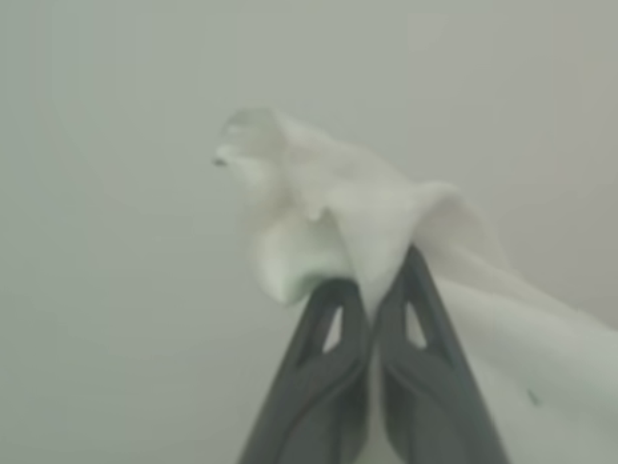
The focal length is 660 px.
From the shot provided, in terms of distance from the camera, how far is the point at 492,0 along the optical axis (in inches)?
15.90

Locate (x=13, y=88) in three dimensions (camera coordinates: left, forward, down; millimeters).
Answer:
(176, 417, -87)

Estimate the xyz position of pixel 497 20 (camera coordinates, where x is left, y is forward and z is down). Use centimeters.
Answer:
(-12.1, 40.7, -13.8)

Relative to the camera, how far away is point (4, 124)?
421 millimetres

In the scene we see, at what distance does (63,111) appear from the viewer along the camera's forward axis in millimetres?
422

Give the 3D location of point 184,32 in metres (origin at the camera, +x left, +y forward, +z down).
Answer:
(0.076, 0.412, -0.123)

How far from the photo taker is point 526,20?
40.8 cm

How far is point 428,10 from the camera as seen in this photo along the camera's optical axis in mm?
405

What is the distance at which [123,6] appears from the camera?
1.338ft

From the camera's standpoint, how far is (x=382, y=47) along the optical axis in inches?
16.21

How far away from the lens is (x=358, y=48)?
41.2 cm

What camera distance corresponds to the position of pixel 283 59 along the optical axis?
0.415 meters
